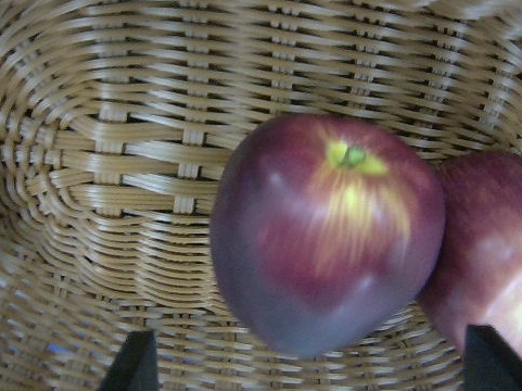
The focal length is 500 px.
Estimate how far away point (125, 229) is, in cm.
23.0
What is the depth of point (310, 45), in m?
0.201
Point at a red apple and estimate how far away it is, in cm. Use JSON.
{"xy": [327, 219], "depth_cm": 15.6}
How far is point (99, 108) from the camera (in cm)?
20.4
